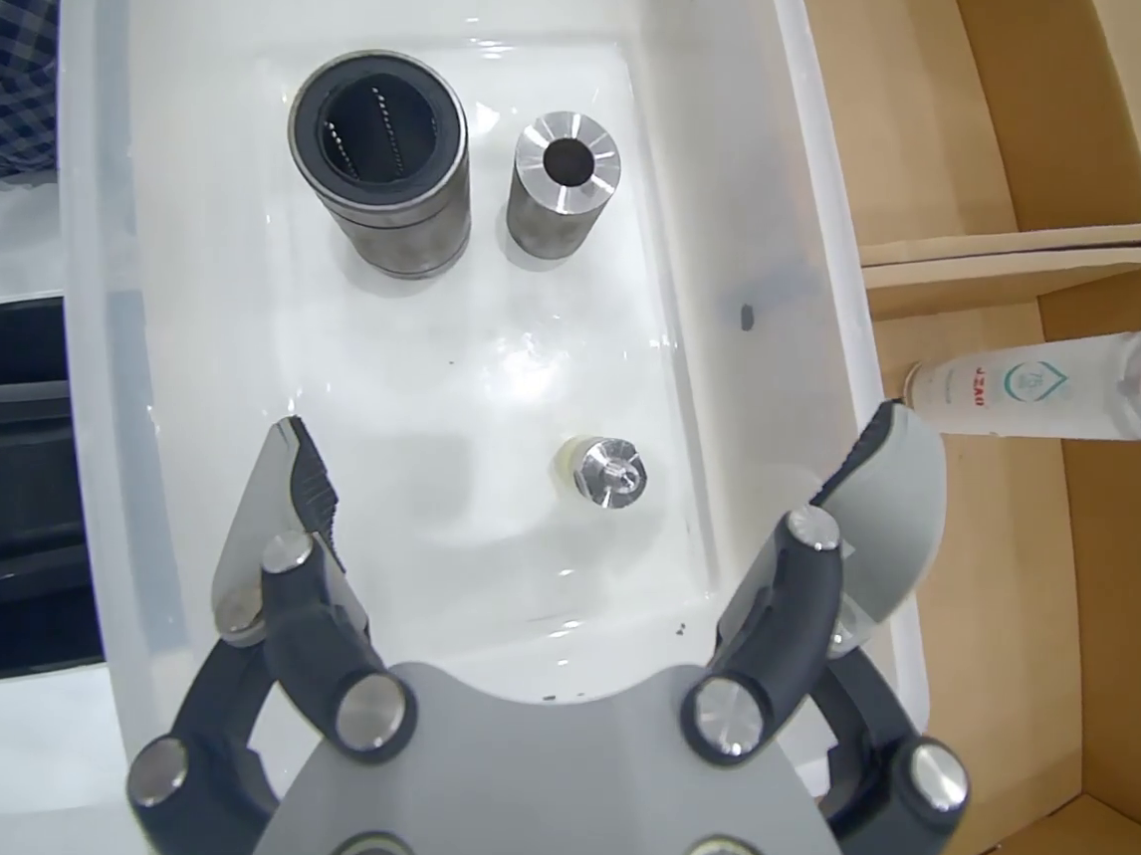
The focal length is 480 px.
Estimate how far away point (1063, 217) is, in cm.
23.6
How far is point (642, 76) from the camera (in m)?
0.22
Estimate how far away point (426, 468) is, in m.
0.20
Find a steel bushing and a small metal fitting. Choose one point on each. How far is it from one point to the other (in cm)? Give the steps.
Steel bushing: pixel (562, 188), depth ~ 16.6 cm
Small metal fitting: pixel (608, 472), depth ~ 16.6 cm
Offset in the image plane ~ 10.1 cm
Depth offset = 16.6 - 16.6 = 0.0 cm
Distance = sqrt(offset in the image plane**2 + depth offset**2) = sqrt(10.1**2 + 0.0**2) = 10.1 cm
